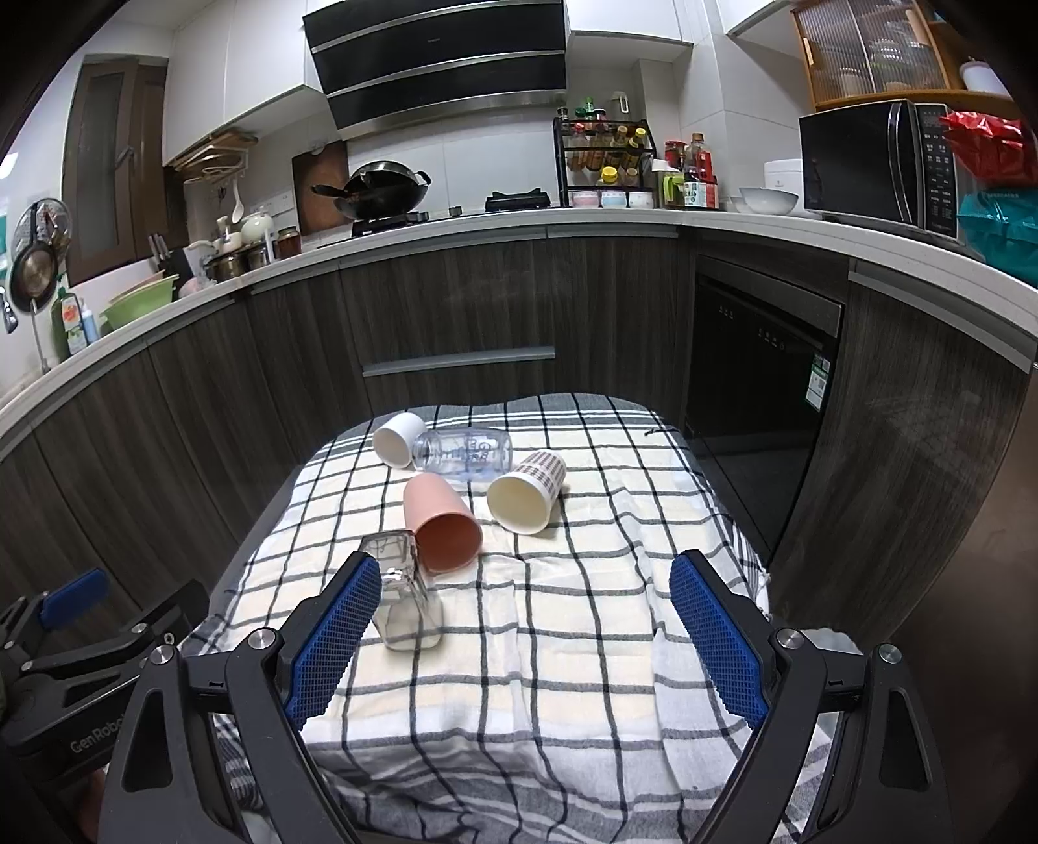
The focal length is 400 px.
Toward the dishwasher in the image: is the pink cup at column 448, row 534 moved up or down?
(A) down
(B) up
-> B
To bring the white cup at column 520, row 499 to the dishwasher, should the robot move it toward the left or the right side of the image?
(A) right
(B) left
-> A
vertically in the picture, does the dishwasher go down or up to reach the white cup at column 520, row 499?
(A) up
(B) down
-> B
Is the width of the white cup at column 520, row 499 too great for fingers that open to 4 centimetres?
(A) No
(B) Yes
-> B
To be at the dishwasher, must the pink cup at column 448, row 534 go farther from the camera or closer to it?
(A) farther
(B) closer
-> A
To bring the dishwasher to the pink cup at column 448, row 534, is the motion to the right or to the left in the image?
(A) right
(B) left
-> B
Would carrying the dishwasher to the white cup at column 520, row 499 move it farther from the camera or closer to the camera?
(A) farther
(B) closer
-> B
